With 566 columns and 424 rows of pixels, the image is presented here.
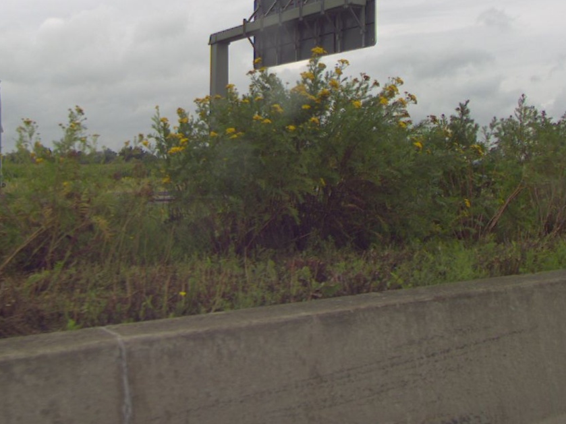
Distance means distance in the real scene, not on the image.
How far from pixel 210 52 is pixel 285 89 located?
24539 mm

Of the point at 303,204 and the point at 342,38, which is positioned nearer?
the point at 303,204

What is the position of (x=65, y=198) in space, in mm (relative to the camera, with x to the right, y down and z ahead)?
(-1218, -66, 3595)

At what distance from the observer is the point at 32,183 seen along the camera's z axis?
3.79 m

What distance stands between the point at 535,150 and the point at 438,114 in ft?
5.09

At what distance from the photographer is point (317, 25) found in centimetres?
2486

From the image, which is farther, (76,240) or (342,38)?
(342,38)

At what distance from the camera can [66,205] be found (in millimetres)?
3525

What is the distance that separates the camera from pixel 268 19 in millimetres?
25608

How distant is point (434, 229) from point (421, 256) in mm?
810

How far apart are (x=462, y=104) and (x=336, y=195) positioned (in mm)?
1635

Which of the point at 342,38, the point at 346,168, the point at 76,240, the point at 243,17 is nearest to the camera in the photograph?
the point at 76,240

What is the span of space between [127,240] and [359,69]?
7.57 feet

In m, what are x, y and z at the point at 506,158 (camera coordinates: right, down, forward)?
(1.98, -0.48, 6.46)

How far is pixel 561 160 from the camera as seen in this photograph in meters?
7.16

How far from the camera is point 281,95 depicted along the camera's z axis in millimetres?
5329

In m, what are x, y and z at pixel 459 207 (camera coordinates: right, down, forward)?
(1.35, -0.05, 5.55)

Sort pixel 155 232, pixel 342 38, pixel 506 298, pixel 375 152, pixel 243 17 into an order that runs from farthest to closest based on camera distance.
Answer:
pixel 243 17, pixel 342 38, pixel 375 152, pixel 155 232, pixel 506 298

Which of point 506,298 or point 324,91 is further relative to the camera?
point 324,91

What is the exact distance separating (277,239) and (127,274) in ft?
5.23

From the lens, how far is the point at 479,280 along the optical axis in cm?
338

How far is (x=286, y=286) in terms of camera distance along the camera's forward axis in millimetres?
3362

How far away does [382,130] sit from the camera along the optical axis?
5262mm
